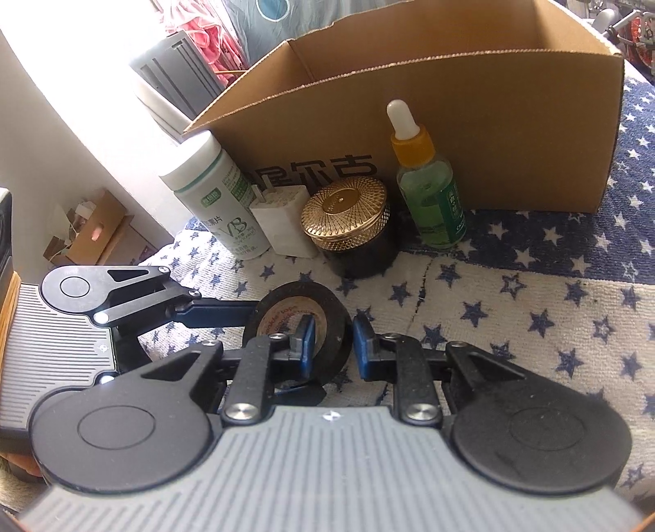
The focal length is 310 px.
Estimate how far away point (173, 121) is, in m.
1.132
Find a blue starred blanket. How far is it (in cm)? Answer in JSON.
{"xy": [556, 292], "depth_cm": 15.3}
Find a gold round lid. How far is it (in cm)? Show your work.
Location: (346, 211)
Endpoints: (303, 228), (386, 200)
Span in pixels = √((386 − 303)² + (228 − 200)²) = 88 px
Physical span ≈ 5.9 cm
Depth = focal length × physical span ÷ span in pixels = 310 × 5.9 ÷ 88 = 20.8 cm
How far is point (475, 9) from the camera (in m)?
0.239
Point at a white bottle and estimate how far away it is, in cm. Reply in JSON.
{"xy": [203, 176], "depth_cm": 22.8}
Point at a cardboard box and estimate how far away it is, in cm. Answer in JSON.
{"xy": [515, 89], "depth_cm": 12.6}
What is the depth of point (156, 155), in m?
1.069
